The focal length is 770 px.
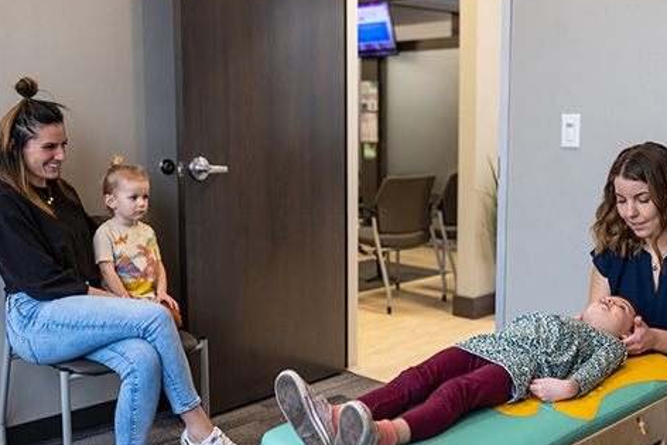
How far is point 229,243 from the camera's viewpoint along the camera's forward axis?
10.1 feet

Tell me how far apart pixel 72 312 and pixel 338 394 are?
1.34 metres

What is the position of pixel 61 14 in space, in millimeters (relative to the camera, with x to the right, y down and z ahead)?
(-962, -735, 2749)

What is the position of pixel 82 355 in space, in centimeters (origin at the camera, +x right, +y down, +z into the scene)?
(-77, 41, 239)

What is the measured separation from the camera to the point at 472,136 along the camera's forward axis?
14.9ft

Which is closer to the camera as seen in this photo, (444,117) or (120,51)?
(120,51)

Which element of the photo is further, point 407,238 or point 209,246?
point 407,238

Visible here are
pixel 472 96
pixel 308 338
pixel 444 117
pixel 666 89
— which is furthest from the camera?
pixel 444 117

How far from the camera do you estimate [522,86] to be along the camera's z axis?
2.73 m

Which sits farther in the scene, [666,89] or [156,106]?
[156,106]

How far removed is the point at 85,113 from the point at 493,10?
2.65 meters

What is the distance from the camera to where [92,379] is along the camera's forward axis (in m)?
2.95

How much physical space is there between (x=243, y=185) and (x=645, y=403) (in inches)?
69.1

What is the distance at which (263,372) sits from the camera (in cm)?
327

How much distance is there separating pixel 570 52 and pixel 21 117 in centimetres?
180

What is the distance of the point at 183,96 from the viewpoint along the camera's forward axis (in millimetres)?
2835

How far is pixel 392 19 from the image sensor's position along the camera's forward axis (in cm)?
758

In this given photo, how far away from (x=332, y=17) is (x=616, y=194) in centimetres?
171

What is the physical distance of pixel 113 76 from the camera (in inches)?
115

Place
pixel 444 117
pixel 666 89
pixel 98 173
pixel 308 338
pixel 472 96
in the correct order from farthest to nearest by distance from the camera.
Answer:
pixel 444 117 → pixel 472 96 → pixel 308 338 → pixel 98 173 → pixel 666 89

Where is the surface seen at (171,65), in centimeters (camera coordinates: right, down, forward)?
(-65, -63, 310)

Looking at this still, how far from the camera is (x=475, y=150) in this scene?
4.54 meters

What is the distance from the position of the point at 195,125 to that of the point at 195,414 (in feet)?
3.53
